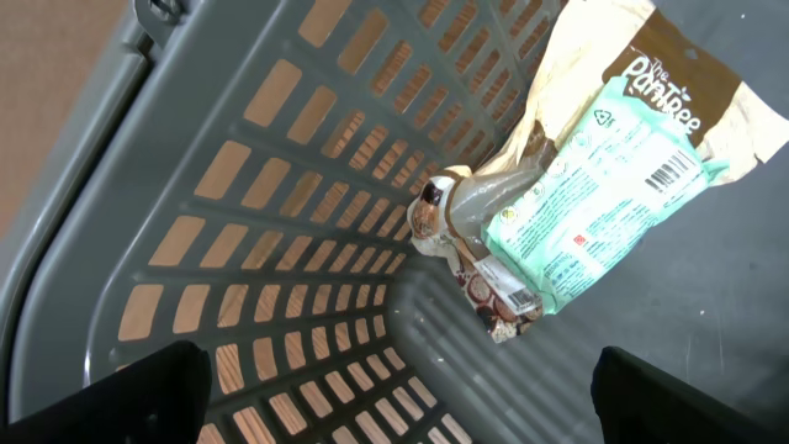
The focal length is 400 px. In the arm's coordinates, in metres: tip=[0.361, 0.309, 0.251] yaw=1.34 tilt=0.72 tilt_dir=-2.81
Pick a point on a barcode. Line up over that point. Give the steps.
Barcode: at (678, 165)
Spot straight below the gripper: (516, 309)
Offset right in the image: about 0.093 m
Offset up in the image: about 0.082 m
Image right, in the arm's axes = (cos(yaw), sin(yaw)) = (cos(1.34), sin(1.34)) = (0.229, 0.973)
Image up, in the arm's axes = (-sin(yaw), cos(yaw)) = (-0.973, 0.229)
Move = offset right * image right + offset up * image up = 0.093 * (0.229, 0.973) + 0.082 * (-0.973, 0.229) = (-0.058, 0.109) m
Target = tip + move = (0.361, 0.309) + (-0.058, 0.109) = (0.303, 0.418) m
Length of the move = sqrt((-0.058)^2 + 0.109^2) = 0.123 m
Lined up before the move (within 0.02 m)? 0.123 >= 0.02, so no
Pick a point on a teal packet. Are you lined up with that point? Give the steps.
Teal packet: at (629, 172)
Spot straight below the gripper: (516, 309)
Offset right in the image: about 0.069 m
Offset up in the image: about 0.081 m
Image right, in the arm's axes = (cos(yaw), sin(yaw)) = (cos(1.34), sin(1.34)) = (0.229, 0.973)
Image up, in the arm's axes = (-sin(yaw), cos(yaw)) = (-0.973, 0.229)
Move = offset right * image right + offset up * image up = 0.069 * (0.229, 0.973) + 0.081 * (-0.973, 0.229) = (-0.063, 0.086) m
Target = tip + move = (0.361, 0.309) + (-0.063, 0.086) = (0.298, 0.395) m
Length of the move = sqrt((-0.063)^2 + 0.086^2) = 0.107 m
Lined up (within 0.02 m)? 0.107 >= 0.02, so no
